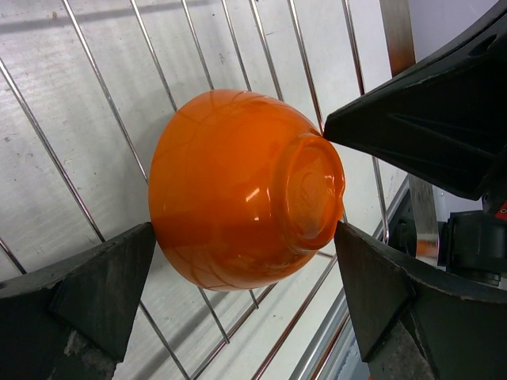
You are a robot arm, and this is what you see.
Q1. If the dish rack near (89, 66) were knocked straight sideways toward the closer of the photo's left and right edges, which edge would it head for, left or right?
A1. Left

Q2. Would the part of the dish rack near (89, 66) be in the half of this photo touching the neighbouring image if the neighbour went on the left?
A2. Yes

